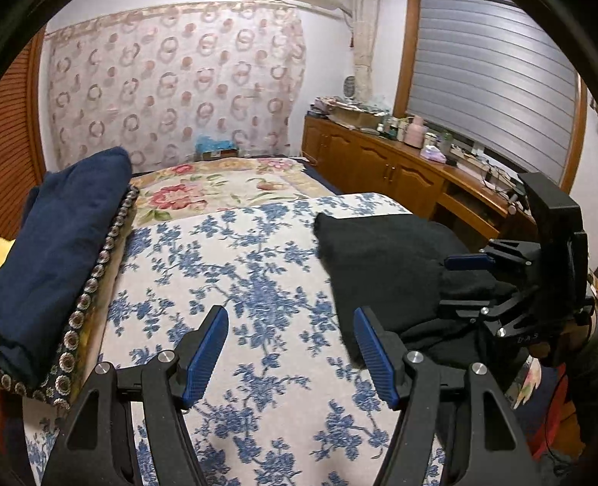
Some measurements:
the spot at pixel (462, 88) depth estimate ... 106.6cm
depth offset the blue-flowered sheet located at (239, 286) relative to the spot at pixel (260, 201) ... -68.6cm
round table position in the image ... round table not found
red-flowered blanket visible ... yes
